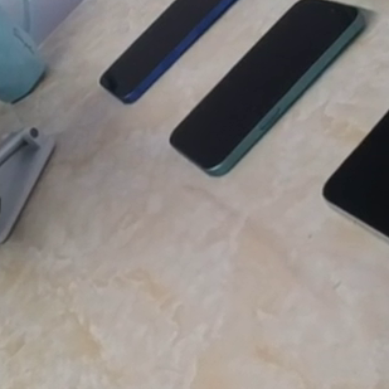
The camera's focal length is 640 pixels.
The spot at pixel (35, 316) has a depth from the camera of 42.5 centimeters.
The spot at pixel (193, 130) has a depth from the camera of 43.4 centimeters.
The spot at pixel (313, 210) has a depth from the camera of 33.6 centimeters.
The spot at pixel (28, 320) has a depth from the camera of 42.7 centimeters.
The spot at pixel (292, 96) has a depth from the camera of 39.7 centimeters.
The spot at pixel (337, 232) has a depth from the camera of 31.8 centimeters.
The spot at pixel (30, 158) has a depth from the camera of 55.1 centimeters.
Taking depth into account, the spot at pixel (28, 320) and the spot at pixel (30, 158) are 17.3 centimeters apart.
